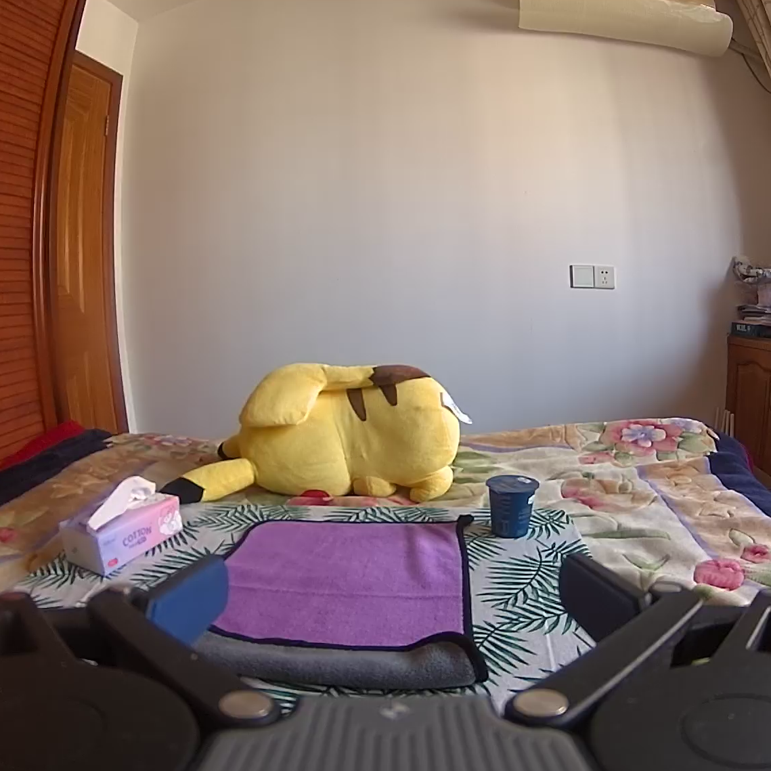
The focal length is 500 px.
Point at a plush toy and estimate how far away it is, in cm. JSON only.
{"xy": [334, 431], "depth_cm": 81.9}
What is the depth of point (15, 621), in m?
0.067
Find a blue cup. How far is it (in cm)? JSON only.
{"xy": [512, 492], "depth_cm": 59.3}
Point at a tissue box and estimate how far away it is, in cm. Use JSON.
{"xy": [101, 550], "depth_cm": 49.9}
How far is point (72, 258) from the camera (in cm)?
154.3
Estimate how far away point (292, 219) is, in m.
1.713
